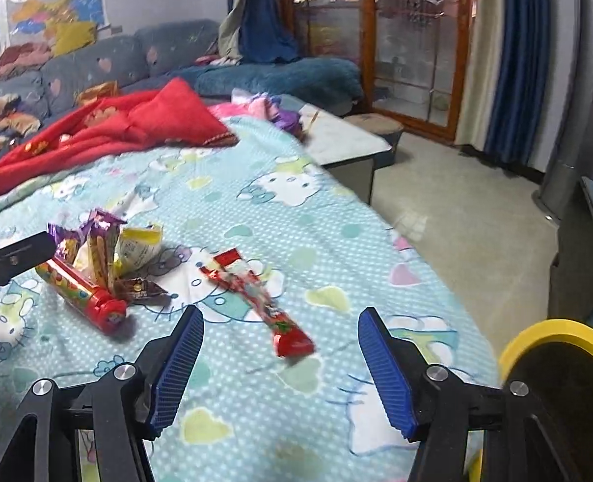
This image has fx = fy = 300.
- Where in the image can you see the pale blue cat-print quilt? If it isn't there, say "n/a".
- (332, 220)
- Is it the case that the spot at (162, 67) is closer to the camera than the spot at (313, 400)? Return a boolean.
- False
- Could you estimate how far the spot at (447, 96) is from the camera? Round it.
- 188 centimeters
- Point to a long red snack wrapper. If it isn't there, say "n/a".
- (261, 302)
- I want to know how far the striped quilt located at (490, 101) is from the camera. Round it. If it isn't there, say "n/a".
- n/a
